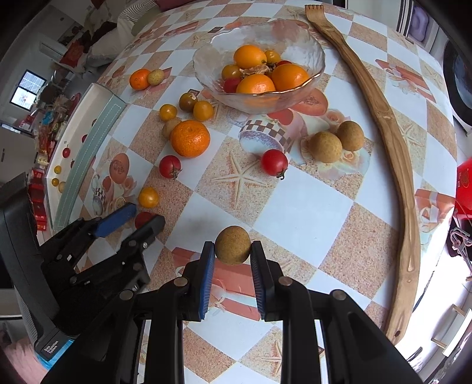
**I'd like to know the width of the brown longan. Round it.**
1 in

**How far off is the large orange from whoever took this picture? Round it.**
6 in

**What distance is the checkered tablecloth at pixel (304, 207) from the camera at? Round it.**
5 in

